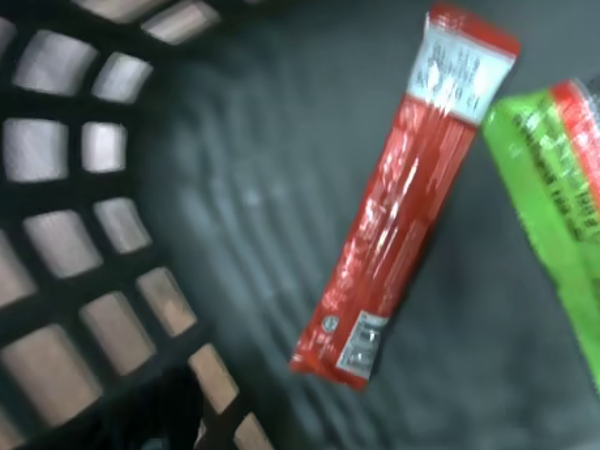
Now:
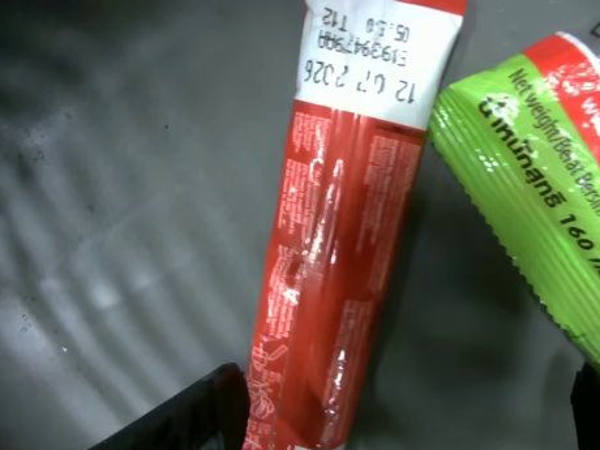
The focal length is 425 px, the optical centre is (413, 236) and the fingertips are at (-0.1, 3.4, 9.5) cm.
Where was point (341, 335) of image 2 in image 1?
[405, 242]
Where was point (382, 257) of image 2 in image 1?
[439, 198]
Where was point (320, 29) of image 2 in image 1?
[430, 54]
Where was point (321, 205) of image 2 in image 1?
[409, 160]
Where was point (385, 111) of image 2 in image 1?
[459, 110]
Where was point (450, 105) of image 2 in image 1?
[498, 113]
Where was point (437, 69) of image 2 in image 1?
[493, 90]
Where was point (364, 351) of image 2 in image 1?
[416, 256]
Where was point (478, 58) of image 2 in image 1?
[519, 85]
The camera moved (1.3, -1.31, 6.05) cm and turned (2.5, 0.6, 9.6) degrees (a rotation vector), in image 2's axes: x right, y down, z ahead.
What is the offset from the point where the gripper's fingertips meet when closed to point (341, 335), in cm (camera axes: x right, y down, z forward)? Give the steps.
Same point in image 1: (405, 242)
Lens distortion: small
With the camera's turn undone = (405, 242) rotated by (-2.5, -0.6, -9.6) degrees = (403, 262)
Shift in y = 262 - 335 = -73 px
Pixels from centre = 262 - 236 = 26 px
Depth = (focal length × move down - pixels from centre × move ahead) / shift = (425 × (-1.31) - 26 × 6.05) / (-73) = (-556.75 - 157.3) / (-73) = -714.05 / (-73) = 9.8 cm
Right of the camera = (x - centre x) × depth / focal length = (341 - 413) × 9.8 / 425 = -1.7 cm
Down from the camera = (y - centre y) × depth / focal length = (335 - 236) × 9.8 / 425 = 2.3 cm
Offset = (right, down, depth) - fingertips = (-1.7, 2.3, 9.8) - (-0.1, 3.4, 9.5) = (-1.6, -1.1, 0.3) cm
Between the fingers? maybe
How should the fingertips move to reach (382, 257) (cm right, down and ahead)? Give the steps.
Same point in image 1: (439, 198)
Lens distortion: small
With the camera's turn undone = (439, 198) rotated by (-2.5, -0.6, -9.6) degrees = (429, 213)
Shift in x = 429 - 382 = 47 px
Pixels from centre = 429 - 413 = 16 px
Depth = (focal length × move right - pixels from centre × move ahead) / shift = (425 × 1.3 - 16 × 6.05) / 47 = (552.5 - 96.8) / 47 = 455.7 / 47 = 9.7 cm
Right of the camera = (x - centre x) × depth / focal length = (382 - 413) × 9.7 / 425 = -0.7 cm
Down from the camera = (y - centre y) × depth / focal length = (257 - 236) × 9.7 / 425 = 0.5 cm
Offset = (right, down, depth) - fingertips = (-0.7, 0.5, 9.7) - (-0.1, 3.4, 9.5) = (-0.6, -2.9, 0.2) cm
Between the fingers? no
